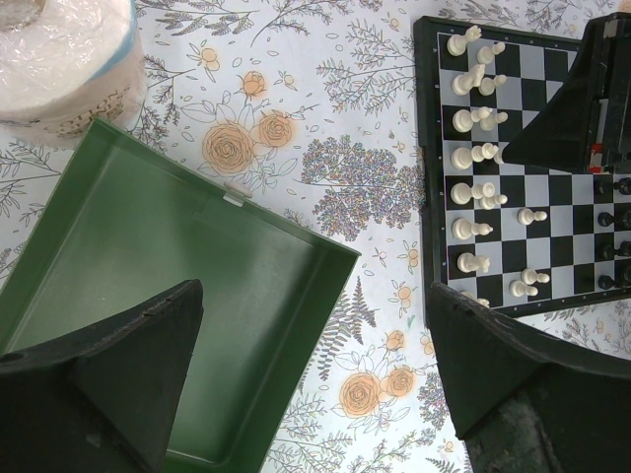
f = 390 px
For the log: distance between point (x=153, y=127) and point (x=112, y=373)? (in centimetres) 23.7 cm.
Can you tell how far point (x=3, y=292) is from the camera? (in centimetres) 20.5 cm.
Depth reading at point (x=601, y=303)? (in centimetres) 41.8 cm.
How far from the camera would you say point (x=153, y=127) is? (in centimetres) 28.0 cm.
